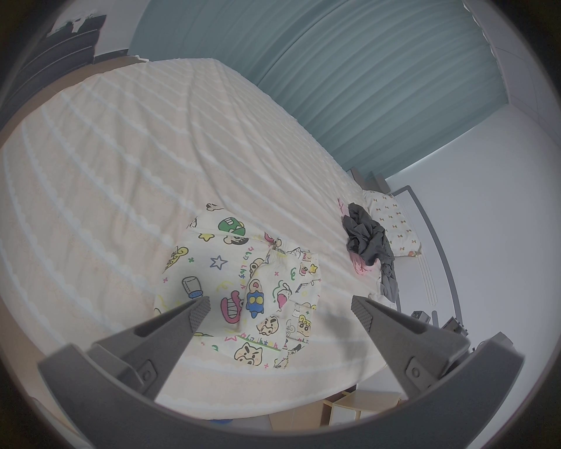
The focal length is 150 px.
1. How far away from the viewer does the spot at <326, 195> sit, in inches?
27.7 inches
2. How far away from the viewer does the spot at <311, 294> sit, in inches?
12.6 inches
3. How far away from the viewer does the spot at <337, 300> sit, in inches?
17.2 inches
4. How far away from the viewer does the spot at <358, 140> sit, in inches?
51.2 inches
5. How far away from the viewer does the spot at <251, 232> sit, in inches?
11.3 inches
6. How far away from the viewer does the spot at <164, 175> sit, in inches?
9.5 inches
